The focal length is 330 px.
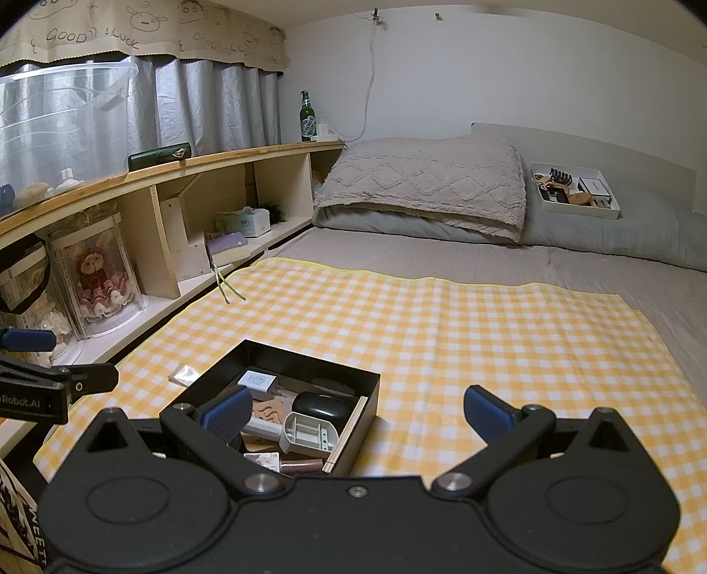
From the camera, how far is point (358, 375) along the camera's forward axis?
0.403 m

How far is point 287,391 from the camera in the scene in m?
0.447

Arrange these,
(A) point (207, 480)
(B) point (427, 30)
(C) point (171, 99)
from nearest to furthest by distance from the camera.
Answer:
(A) point (207, 480) < (C) point (171, 99) < (B) point (427, 30)

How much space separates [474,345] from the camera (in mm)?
551

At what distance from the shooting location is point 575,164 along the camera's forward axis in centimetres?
106.8

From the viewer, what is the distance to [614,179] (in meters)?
1.013

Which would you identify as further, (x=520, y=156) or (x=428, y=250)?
(x=520, y=156)

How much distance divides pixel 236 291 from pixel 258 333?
0.191 metres

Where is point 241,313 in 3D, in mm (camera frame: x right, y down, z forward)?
(-239, 14, 640)

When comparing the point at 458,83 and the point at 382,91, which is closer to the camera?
the point at 458,83

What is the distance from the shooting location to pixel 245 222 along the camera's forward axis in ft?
3.280

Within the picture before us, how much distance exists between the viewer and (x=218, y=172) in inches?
39.97

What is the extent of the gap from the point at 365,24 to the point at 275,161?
0.804 meters

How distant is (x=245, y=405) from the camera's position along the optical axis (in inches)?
4.72

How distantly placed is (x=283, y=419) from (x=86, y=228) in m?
0.508

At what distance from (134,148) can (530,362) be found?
1124 mm

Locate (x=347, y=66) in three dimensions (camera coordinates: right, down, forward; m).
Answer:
(-0.058, -1.095, 1.216)

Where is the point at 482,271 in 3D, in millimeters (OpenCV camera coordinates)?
(328, -94, 842)

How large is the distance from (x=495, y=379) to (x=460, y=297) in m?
0.277

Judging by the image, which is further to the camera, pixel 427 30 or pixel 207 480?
pixel 427 30

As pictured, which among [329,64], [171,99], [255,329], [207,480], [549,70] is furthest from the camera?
[329,64]

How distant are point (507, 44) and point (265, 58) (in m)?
1.078

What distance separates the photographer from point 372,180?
1.061 m
